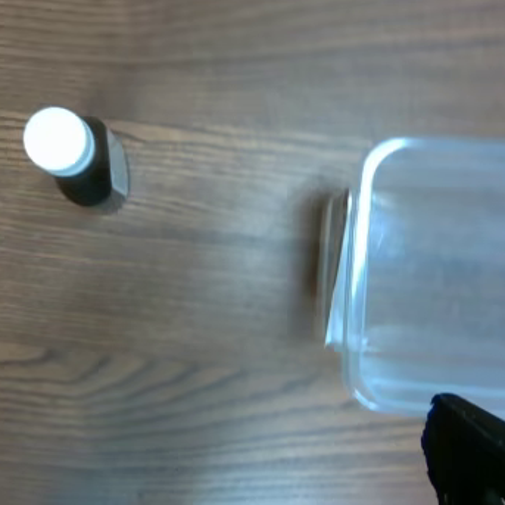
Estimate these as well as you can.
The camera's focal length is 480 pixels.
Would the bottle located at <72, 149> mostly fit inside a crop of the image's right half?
no
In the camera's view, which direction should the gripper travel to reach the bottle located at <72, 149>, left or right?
left
